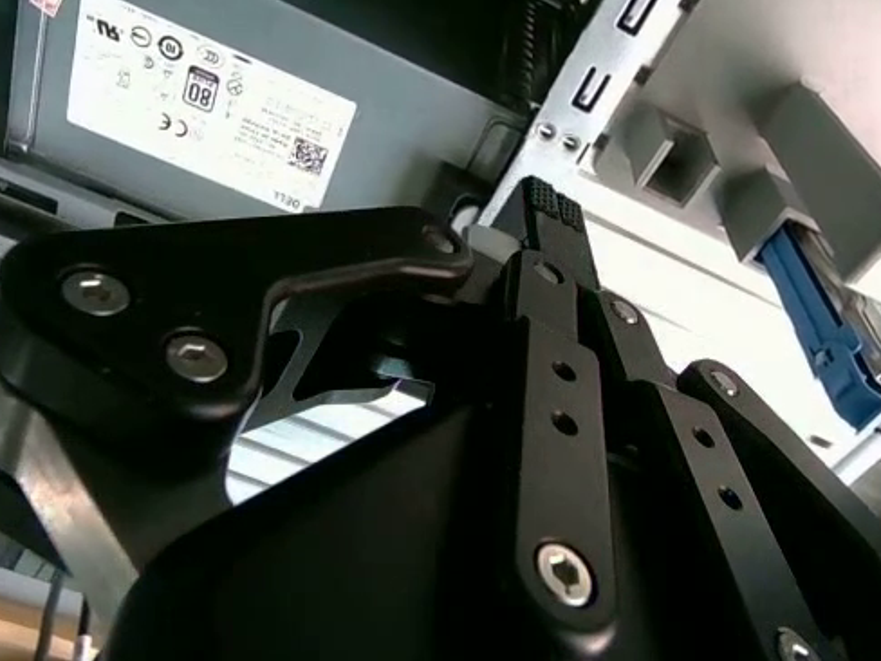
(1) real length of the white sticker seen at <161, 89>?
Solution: ~7.7 centimeters
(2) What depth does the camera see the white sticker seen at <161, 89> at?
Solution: ~20.2 centimeters
